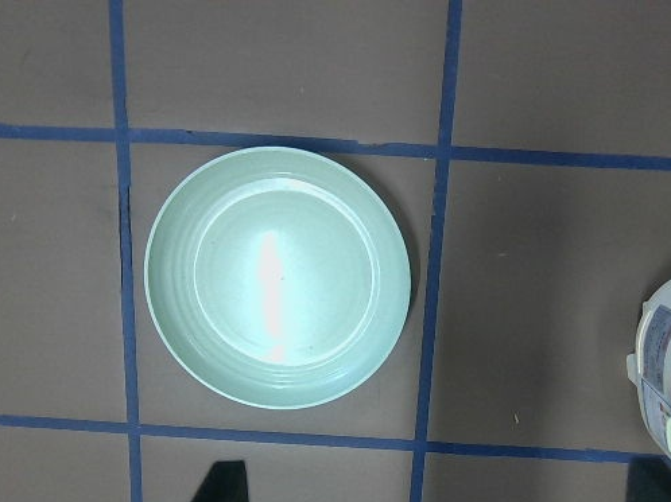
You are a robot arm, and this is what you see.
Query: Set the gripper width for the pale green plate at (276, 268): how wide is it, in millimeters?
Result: about 205 millimeters
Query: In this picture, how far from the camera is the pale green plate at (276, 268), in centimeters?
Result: about 49 centimeters
